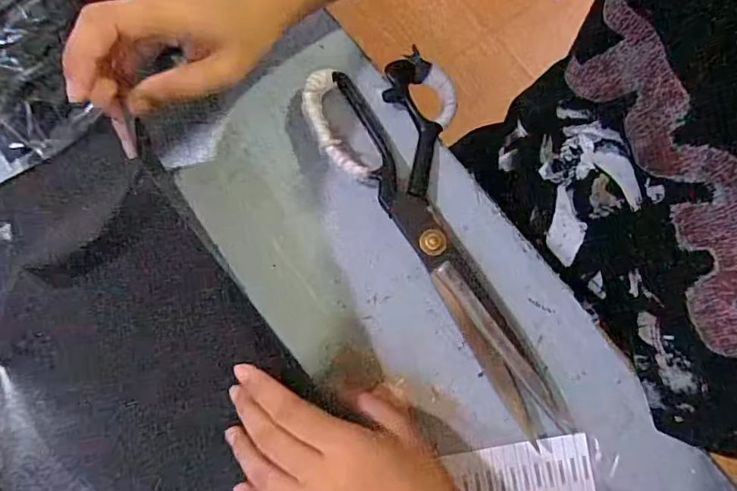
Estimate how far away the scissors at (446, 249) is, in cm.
36.2
